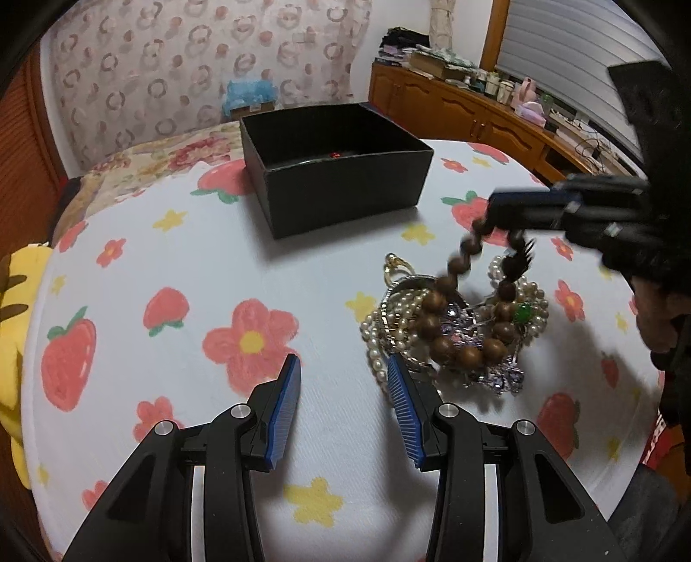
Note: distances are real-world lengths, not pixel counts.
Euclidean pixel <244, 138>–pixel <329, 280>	15 cm
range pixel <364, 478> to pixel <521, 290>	16 cm
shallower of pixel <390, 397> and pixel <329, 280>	Pixel <390, 397>
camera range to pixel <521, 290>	17 cm
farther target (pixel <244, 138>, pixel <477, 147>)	Pixel <477, 147>
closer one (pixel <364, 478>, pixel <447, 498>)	Pixel <447, 498>
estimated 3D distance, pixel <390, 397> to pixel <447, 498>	8 cm
